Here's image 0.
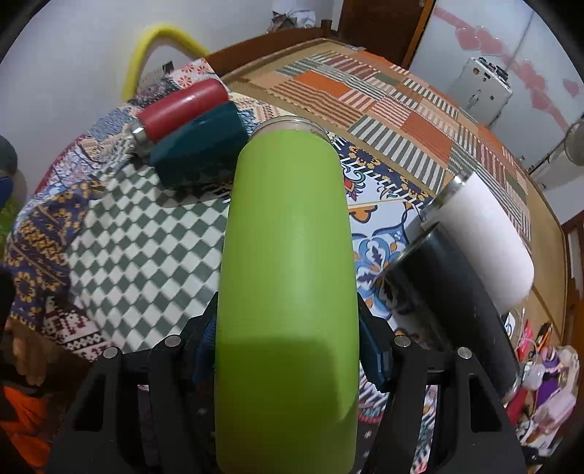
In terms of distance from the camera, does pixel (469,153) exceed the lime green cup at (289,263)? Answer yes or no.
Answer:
Yes.
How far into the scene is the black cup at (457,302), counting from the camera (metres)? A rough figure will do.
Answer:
0.13 meters.
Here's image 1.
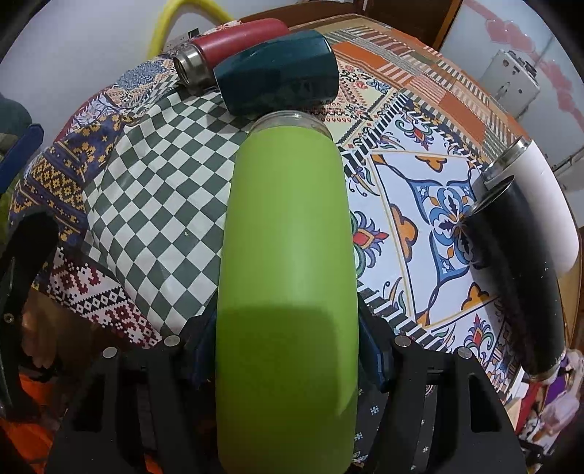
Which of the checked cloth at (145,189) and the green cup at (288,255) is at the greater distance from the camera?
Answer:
The checked cloth.
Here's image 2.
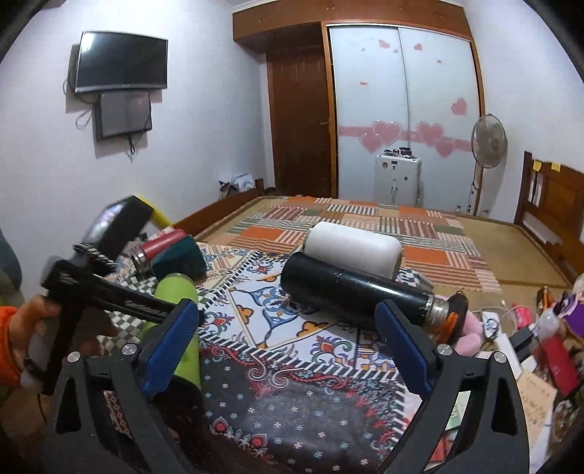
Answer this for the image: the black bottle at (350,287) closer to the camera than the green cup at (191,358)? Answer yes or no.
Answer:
No.
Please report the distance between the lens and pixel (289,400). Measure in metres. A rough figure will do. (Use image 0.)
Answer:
0.06 meters.
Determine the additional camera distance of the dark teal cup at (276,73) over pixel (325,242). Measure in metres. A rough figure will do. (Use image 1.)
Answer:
0.04 meters.
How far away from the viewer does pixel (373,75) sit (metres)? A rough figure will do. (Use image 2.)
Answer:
1.55 meters.
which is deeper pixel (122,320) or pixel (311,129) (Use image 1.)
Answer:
Pixel (122,320).
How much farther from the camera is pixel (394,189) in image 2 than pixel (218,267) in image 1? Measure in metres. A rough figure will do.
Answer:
1.48 meters.
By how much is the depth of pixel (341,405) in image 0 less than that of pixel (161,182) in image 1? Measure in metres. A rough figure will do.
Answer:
0.09 meters.
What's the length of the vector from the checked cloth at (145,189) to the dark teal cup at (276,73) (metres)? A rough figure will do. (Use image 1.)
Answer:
0.13 meters.
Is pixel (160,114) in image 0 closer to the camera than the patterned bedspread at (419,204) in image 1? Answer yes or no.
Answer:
No.
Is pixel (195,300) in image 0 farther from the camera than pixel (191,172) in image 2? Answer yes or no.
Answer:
No.
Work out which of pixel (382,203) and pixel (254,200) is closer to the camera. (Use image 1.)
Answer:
Pixel (254,200).
